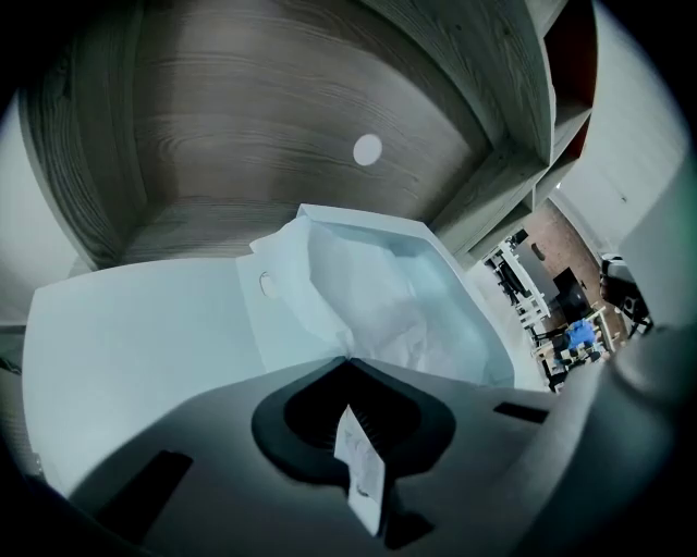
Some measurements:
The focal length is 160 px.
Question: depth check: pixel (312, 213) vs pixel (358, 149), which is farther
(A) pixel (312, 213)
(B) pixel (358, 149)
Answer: B

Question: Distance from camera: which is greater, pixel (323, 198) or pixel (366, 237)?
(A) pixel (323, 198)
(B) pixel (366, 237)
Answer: A

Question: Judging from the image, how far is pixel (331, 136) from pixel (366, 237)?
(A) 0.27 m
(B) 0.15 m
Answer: B

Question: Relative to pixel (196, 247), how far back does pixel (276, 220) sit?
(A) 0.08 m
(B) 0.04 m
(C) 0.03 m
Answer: A

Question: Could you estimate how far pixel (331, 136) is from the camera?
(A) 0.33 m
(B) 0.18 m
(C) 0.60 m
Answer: B

